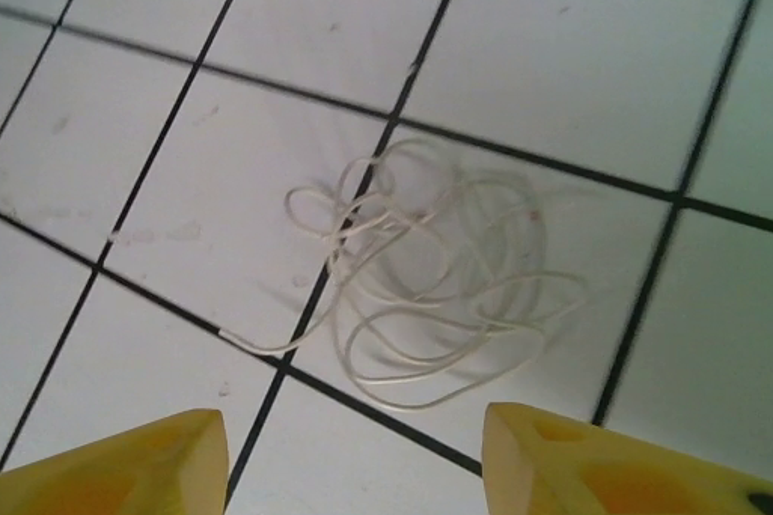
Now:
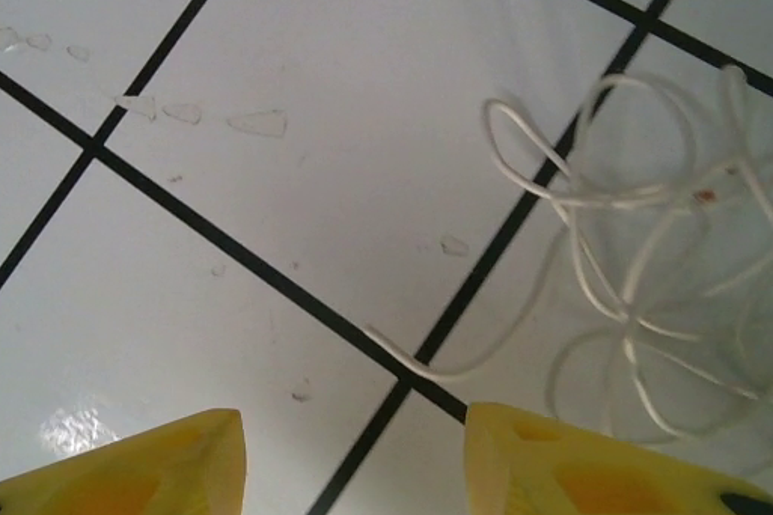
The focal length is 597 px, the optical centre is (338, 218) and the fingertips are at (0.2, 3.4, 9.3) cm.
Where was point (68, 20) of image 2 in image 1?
[78, 196]
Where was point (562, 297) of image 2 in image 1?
[353, 295]
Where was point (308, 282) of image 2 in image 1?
[221, 322]
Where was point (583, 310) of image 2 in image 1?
[367, 301]
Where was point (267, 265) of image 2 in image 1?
[197, 316]
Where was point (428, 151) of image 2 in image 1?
[277, 226]
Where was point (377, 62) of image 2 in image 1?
[245, 180]
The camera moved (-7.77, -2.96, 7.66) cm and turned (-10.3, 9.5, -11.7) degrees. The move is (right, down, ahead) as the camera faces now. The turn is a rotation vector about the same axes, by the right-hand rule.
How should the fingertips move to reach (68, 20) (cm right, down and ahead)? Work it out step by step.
Match in image 1: (78, 196)
Lens distortion: small
With the camera's turn undone = (78, 196) rotated by (10.3, -9.5, 11.7) degrees = (-38, 9)
Shift in x = -38 - 68 = -106 px
Pixels from centre = -38 - 338 = -376 px
Depth = (focal length * move right - pixels from centre * move ahead) / shift = (597 * (-7.77) - (-376) * 7.66) / (-106) = (-4638.69 - (-2880.16)) / (-106) = -1758.53 / (-106) = 16.6 cm
Right of the camera = (x - centre x) * depth / focal length = (68 - 338) * 16.6 / 597 = -7.5 cm
Down from the camera = (y - centre y) * depth / focal length = (20 - 218) * 16.6 / 597 = -5.5 cm
Offset = (right, down, depth) - fingertips = (-7.5, -5.5, 16.6) - (0.2, 3.4, 9.3) = (-7.7, -8.9, 7.3) cm
Would the fingertips close on that exact spot? no
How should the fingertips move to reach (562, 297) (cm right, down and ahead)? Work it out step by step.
Match in image 1: (353, 295)
Lens distortion: small
With the camera's turn undone = (353, 295) rotated by (10.3, -9.5, 11.7) degrees = (249, 179)
Shift in x = 249 - 562 = -313 px
Pixels from centre = 249 - 338 = -89 px
Depth = (focal length * move right - pixels from centre * move ahead) / shift = (597 * (-7.77) - (-89) * 7.66) / (-313) = (-4638.69 - (-681.74)) / (-313) = -3956.95 / (-313) = 12.6 cm
Right of the camera = (x - centre x) * depth / focal length = (562 - 338) * 12.6 / 597 = 4.7 cm
Down from the camera = (y - centre y) * depth / focal length = (297 - 218) * 12.6 / 597 = 1.7 cm
Offset = (right, down, depth) - fingertips = (4.7, 1.7, 12.6) - (0.2, 3.4, 9.3) = (4.5, -1.7, 3.3) cm
Would the fingertips close on that exact spot? no
